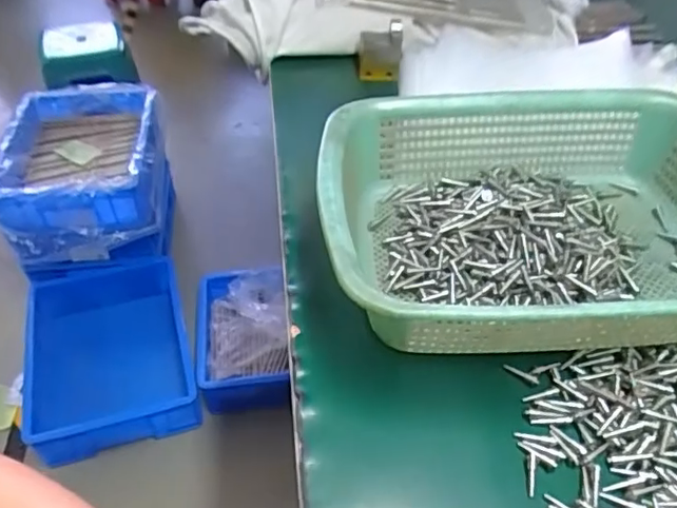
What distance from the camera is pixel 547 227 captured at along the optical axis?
16.37 inches

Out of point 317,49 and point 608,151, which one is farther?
point 317,49

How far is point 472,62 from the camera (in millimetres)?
664

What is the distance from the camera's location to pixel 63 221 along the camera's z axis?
3.742 feet

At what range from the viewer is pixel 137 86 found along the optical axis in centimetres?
131.9

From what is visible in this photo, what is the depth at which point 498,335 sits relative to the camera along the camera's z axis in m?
0.356

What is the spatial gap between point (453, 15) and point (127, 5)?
5.037 feet

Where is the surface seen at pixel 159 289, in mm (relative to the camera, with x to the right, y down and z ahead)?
(-385, 78, 1281)

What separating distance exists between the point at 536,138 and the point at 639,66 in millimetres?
206

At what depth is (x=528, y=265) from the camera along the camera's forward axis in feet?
1.308

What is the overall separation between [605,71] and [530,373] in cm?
42.1

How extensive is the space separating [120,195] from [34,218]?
17.1 cm

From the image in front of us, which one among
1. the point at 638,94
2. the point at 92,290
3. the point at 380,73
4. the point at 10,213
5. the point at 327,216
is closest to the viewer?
the point at 327,216

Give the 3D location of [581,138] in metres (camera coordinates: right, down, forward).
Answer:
(0.195, -0.092, 0.475)

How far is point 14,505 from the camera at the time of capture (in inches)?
11.00

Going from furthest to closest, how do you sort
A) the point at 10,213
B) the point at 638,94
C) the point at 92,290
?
the point at 92,290 > the point at 10,213 > the point at 638,94

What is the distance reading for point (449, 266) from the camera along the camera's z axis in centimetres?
41.1

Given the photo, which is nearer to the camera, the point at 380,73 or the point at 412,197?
the point at 412,197

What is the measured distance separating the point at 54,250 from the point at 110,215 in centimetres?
13.5

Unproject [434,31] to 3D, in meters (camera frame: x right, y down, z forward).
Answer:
(0.106, -0.243, 0.659)

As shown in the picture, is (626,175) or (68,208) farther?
(68,208)

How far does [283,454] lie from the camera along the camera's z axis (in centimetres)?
114.4

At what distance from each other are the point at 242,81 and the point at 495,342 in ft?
5.155
